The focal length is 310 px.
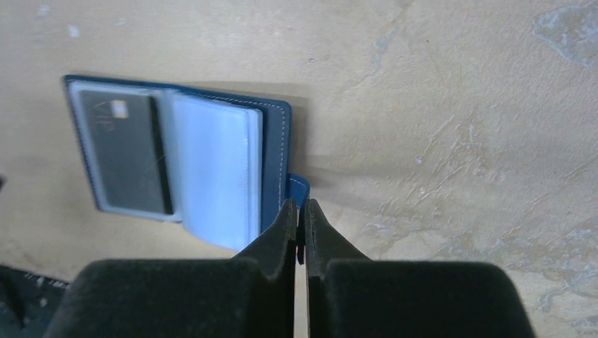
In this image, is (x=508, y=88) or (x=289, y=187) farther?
(x=289, y=187)

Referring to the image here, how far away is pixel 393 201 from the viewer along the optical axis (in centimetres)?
18.4

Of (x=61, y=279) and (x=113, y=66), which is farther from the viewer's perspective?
(x=61, y=279)

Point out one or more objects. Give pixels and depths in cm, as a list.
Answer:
- card (127, 151): 20.2 cm

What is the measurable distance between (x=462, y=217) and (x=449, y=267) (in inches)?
6.43

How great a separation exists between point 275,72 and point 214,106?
0.039 m

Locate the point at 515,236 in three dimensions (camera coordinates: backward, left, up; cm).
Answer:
(-17.5, -12.2, -3.6)

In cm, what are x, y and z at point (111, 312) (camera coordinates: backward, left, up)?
(-3.1, 2.0, -1.4)

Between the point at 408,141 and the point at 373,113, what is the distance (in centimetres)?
2.5

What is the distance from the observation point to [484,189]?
0.168 m

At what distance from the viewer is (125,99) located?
18.7cm

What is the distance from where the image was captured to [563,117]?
0.145 meters

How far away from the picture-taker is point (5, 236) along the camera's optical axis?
0.966ft

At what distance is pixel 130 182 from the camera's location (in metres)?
0.213

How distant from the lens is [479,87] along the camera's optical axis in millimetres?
149

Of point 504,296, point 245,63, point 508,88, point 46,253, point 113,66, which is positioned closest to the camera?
point 504,296

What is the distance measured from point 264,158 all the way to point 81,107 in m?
0.127

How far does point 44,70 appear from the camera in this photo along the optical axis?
205mm
